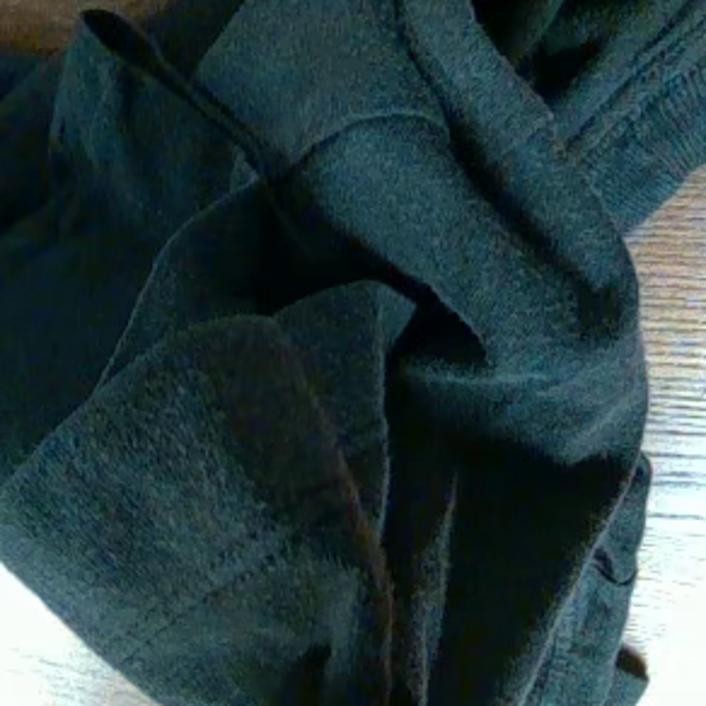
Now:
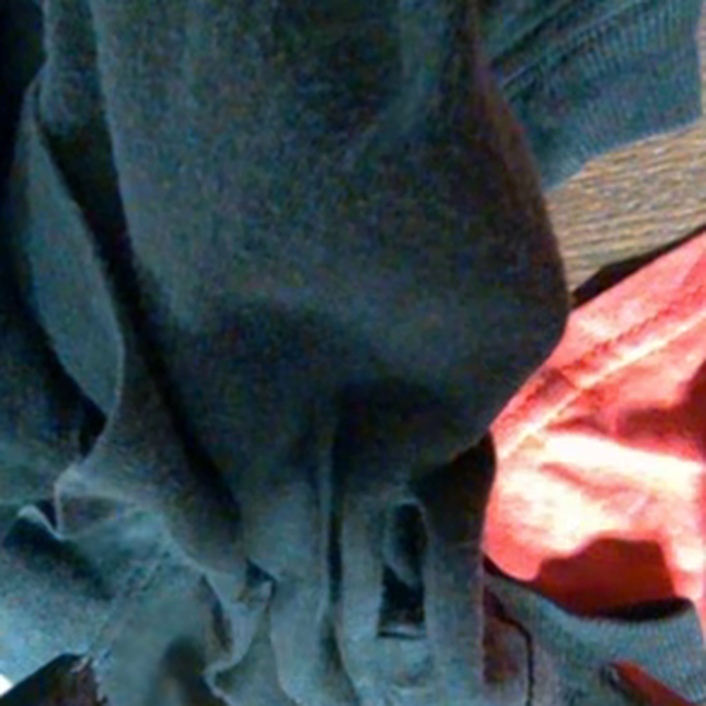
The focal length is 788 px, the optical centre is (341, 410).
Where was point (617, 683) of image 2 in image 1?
on the gripper
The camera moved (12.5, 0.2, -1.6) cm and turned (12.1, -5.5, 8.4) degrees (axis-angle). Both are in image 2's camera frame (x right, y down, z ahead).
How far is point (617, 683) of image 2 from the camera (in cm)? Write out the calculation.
Same point in image 1: it moves with the camera, so can't triangulate
Depth by eye ≈ 8.7 cm
